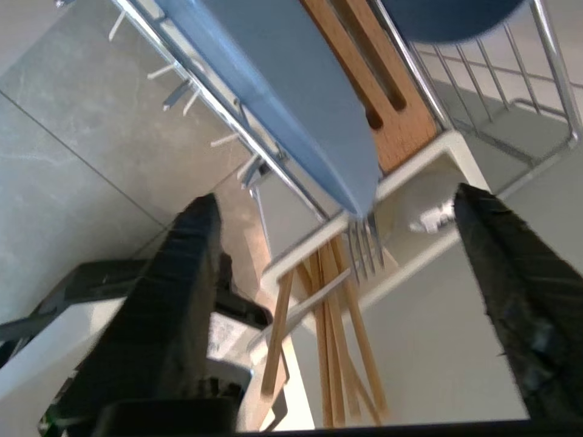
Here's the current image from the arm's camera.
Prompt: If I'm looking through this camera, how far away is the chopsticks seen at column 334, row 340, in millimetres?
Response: I'd estimate 284 millimetres.

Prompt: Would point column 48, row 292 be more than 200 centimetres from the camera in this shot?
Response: no

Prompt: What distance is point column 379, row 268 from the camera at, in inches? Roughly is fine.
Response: Close to 12 inches.

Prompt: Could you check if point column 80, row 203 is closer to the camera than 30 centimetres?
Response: no

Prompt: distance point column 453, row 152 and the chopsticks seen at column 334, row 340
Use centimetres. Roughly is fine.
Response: Approximately 15 centimetres.

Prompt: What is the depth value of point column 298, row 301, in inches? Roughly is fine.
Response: Estimated at 12 inches.

